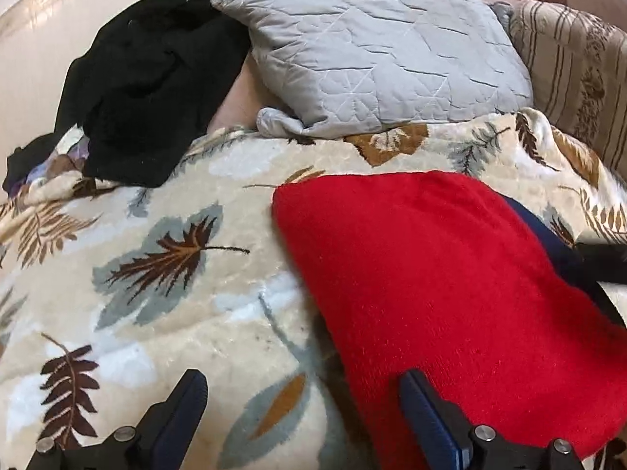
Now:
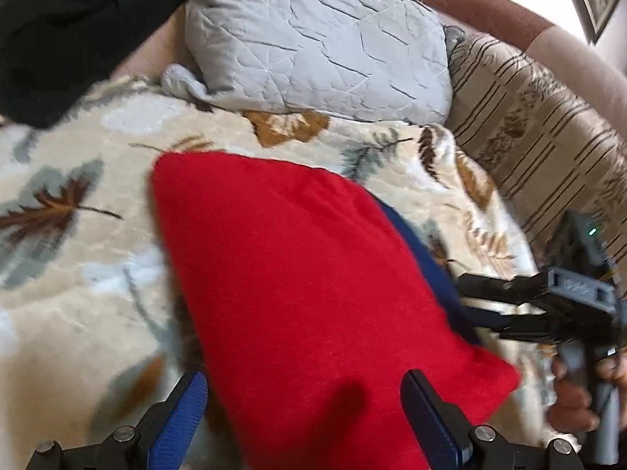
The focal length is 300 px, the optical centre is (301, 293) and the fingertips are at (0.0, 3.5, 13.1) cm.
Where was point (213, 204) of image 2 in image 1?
[336, 222]
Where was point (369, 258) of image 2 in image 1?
[496, 251]
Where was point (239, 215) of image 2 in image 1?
[363, 226]
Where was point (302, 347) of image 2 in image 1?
[441, 349]
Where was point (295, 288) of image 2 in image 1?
[428, 292]
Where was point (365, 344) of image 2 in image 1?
[506, 340]
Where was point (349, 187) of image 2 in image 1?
[465, 184]
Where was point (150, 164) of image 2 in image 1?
[267, 200]
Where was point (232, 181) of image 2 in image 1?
[352, 199]
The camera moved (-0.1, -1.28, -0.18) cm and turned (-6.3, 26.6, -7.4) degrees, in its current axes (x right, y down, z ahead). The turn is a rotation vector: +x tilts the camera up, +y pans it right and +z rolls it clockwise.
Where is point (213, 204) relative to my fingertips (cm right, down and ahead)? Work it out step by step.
In image 1: (336, 222)
Lens distortion: too large to triangulate
Estimated depth ≈ 18.3 cm
Right of the camera ≈ -5.8 cm
Down from the camera ≈ -5.8 cm
From the fingertips = (right, down, depth) − fingertips = (-5.8, -5.8, 18.3) − (0.0, 3.5, 13.1) = (-5.8, -9.3, 5.2) cm
Is that point where the fingertips would close? no
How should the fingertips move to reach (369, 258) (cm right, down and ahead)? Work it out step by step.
In image 1: (496, 251)
Lens distortion: too large to triangulate
Estimated depth ≈ 19.3 cm
Right of the camera = (x − centre x) × depth ÷ focal length = (369 − 301) × 19.3 ÷ 300 = 4.4 cm
Down from the camera = (y − centre y) × depth ÷ focal length = (258 − 293) × 19.3 ÷ 300 = -2.3 cm
From the fingertips = (right, down, depth) − fingertips = (4.4, -2.3, 19.3) − (0.0, 3.5, 13.1) = (4.4, -5.8, 6.2) cm
Is that point where the fingertips would close? no
